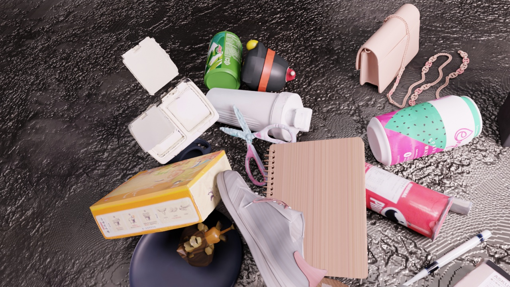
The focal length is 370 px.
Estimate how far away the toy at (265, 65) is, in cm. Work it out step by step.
Edges: (240, 74), (295, 74)
Actual span ≈ 12.1 cm
Span in the image = 295 - 240 = 55 px
Distance from the camera = focal length * actual span / span in the image = 370 * 12.1 / 55 = 81.4 cm
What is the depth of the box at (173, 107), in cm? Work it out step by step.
Edges: (121, 56), (194, 140)
Actual span ≈ 18.4 cm
Span in the image = sqrt((194 - 121)^2 + (140 - 56)^2) = 111 px
Distance from the camera = focal length * actual span / span in the image = 370 * 18.4 / 111 = 61.3 cm
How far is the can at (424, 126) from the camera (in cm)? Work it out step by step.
Edges: (369, 144), (480, 113)
Actual span ≈ 19.8 cm
Span in the image = sqrt((480 - 369)^2 + (144 - 113)^2) = 115 px
Distance from the camera = focal length * actual span / span in the image = 370 * 19.8 / 115 = 63.7 cm
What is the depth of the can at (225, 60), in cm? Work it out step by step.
Edges: (225, 31), (221, 88)
Actual span ≈ 13.5 cm
Span in the image = sqrt((225 - 221)^2 + (88 - 31)^2) = 57 px
Distance from the camera = focal length * actual span / span in the image = 370 * 13.5 / 57 = 87.6 cm
